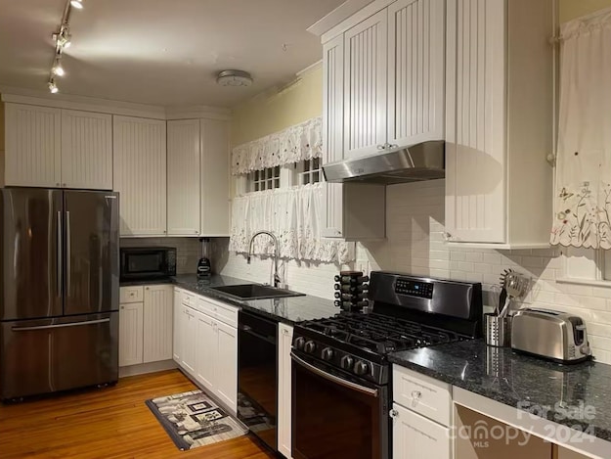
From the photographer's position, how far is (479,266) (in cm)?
229

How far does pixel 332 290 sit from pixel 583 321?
1.78 m

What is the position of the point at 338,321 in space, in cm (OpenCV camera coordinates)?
(18, 51, 255)

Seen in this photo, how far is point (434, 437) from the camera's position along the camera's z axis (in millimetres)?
1712

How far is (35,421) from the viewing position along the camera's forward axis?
350cm

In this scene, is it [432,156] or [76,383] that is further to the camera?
[76,383]

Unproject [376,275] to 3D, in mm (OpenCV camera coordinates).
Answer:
(431, 277, 2786)

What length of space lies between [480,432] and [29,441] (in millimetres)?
2988

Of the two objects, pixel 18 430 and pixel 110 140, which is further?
pixel 110 140

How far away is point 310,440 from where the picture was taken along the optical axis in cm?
244

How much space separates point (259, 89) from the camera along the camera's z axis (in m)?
4.19

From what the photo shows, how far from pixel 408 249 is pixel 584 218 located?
3.48 ft

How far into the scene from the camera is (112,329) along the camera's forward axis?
4221mm

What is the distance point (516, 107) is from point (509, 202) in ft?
1.24

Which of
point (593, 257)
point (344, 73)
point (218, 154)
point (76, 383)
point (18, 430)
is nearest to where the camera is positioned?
point (593, 257)

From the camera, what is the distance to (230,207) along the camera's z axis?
494cm

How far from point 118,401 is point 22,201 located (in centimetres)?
186

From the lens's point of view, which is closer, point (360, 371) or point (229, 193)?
point (360, 371)

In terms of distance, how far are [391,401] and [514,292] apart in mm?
739

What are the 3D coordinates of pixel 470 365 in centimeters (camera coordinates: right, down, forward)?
(64, 52, 178)

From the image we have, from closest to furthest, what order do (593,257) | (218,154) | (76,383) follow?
(593,257)
(76,383)
(218,154)

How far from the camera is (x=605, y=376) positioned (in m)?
1.63

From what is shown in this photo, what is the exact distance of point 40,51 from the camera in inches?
127
